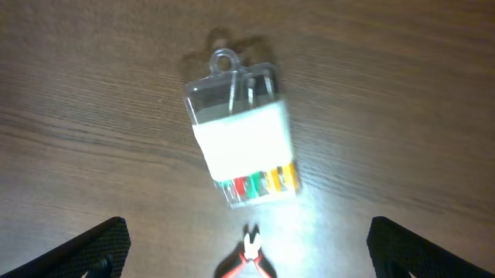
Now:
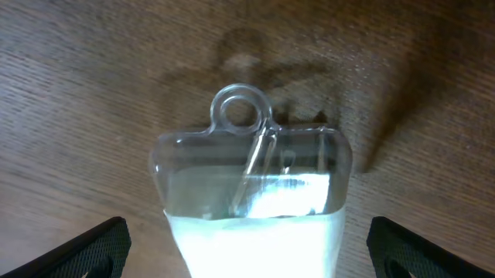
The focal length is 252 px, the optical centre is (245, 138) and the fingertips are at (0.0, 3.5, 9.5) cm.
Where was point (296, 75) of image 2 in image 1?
[248, 44]
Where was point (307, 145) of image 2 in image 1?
[257, 70]
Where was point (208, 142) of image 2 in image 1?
[210, 81]
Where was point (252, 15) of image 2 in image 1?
[222, 20]
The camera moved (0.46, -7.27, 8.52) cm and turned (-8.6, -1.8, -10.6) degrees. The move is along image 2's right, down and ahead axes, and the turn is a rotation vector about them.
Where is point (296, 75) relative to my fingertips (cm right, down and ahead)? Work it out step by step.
Match in image 1: (248, 44)
Lens distortion: small
Without the rotation = (248, 44) rotated by (8.6, 1.8, 10.6) degrees = (279, 1)
Disparity in y = 1 - 75 = -74 px
Pixels from centre = 1 - 138 = -137 px
Depth = (focal length * move down - pixels from centre * move ahead) / disparity = (252 * (-7.27) - (-137) * 8.52) / (-74) = (-1832.04 - (-1167.24)) / (-74) = -664.8 / (-74) = 9.0 cm
Right of the camera = (x - centre x) * depth / focal length = (296 - 245) * 9.0 / 252 = 1.8 cm
Down from the camera = (y - centre y) * depth / focal length = (75 - 138) * 9.0 / 252 = -2.2 cm
From the fingertips = (right, down, depth) - fingertips = (1.8, -2.2, 9.0) - (0.0, 3.5, 9.5) = (1.8, -5.7, -0.5) cm
If I closed now, would that point be between the fingertips? no
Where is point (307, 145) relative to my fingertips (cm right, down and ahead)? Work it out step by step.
Match in image 1: (257, 70)
Lens distortion: small
Without the rotation = (257, 70) rotated by (8.6, 1.8, 10.6) degrees = (282, 32)
Disparity in y = 32 - 145 = -113 px
Pixels from centre = 32 - 138 = -106 px
Depth = (focal length * move down - pixels from centre * move ahead) / disparity = (252 * (-7.27) - (-106) * 8.52) / (-113) = (-1832.04 - (-903.12)) / (-113) = -928.92 / (-113) = 8.2 cm
Right of the camera = (x - centre x) * depth / focal length = (307 - 245) * 8.2 / 252 = 2.0 cm
Down from the camera = (y - centre y) * depth / focal length = (145 - 138) * 8.2 / 252 = 0.2 cm
From the fingertips = (right, down, depth) - fingertips = (2.0, 0.2, 8.2) - (0.0, 3.5, 9.5) = (2.0, -3.3, -1.3) cm
If I closed now, would that point be between the fingertips? no
